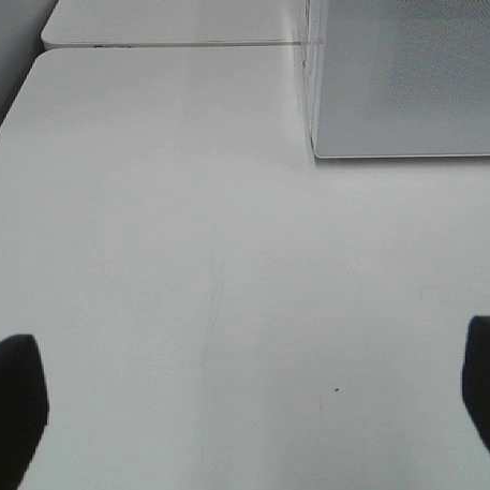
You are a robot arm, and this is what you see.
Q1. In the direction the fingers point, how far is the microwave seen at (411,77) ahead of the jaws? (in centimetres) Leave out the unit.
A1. 36.7

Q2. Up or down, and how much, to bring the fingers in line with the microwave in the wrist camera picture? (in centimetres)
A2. up by 3.6

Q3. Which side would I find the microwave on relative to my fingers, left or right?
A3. right

